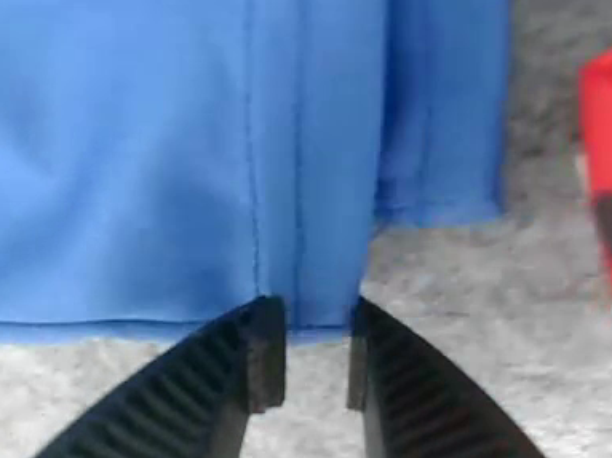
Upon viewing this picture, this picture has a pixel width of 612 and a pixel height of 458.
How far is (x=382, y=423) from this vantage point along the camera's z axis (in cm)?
9.9

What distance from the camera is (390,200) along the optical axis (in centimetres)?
11.4

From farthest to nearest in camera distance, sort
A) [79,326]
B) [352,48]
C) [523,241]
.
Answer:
[79,326]
[523,241]
[352,48]

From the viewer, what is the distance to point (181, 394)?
0.341ft

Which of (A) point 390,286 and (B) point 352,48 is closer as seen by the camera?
(B) point 352,48

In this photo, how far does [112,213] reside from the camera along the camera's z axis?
0.415ft

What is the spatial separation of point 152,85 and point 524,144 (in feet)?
0.189

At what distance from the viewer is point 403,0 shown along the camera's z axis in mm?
92

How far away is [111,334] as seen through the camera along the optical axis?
0.475ft

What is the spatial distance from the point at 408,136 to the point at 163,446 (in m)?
0.054

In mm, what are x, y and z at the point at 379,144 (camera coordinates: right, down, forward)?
(11, -13, 107)

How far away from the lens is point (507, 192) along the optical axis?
0.116 m

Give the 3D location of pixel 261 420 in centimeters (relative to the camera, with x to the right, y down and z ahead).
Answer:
(-1.1, 4.7, 17.9)

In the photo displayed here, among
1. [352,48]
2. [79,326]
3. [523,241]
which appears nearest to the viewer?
[352,48]

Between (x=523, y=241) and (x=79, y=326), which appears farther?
(x=79, y=326)

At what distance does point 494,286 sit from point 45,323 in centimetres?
8.7

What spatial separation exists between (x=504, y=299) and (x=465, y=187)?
33 millimetres

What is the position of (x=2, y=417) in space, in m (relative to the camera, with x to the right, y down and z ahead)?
(-0.086, 0.054, 0.211)

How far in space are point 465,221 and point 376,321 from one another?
0.075ft

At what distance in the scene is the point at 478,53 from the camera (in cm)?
9.6

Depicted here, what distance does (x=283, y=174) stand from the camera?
0.375 feet

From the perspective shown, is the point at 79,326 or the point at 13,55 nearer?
the point at 13,55

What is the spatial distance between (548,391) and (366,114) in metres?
0.080
